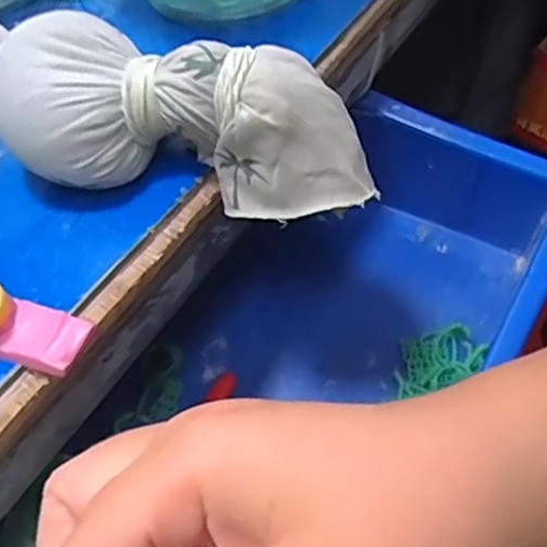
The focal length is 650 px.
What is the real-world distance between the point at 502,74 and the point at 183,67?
37.80 inches

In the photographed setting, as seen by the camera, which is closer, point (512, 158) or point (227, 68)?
point (227, 68)

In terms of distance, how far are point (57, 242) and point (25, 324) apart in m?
0.039

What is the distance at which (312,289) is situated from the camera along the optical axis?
38.4 cm

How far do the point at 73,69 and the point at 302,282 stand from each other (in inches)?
7.53

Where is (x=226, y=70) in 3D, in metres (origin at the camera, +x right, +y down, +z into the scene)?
(-0.017, -0.073, 0.234)

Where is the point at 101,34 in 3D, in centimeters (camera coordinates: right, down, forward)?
(-6.3, -8.8, 24.2)

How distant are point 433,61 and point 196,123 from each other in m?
0.965

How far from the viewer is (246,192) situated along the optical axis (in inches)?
10.03

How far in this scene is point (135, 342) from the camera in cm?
27.0

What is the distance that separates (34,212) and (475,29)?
921 millimetres

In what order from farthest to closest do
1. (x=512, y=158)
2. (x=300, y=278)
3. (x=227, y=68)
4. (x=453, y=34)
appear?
(x=453, y=34)
(x=300, y=278)
(x=512, y=158)
(x=227, y=68)

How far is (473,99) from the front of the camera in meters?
1.142

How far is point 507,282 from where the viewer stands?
0.387m

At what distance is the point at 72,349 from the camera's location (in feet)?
0.727

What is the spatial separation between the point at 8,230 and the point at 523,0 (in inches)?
34.82

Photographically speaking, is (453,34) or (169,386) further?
(453,34)

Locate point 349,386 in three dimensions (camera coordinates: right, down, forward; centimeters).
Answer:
(4.3, 6.3, 36.5)

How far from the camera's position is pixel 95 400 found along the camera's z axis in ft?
0.855

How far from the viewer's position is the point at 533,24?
0.946 meters

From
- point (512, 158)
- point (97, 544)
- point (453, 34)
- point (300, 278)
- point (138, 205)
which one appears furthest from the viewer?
point (453, 34)

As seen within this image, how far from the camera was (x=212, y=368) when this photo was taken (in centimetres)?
36.9

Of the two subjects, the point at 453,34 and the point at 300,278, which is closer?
the point at 300,278
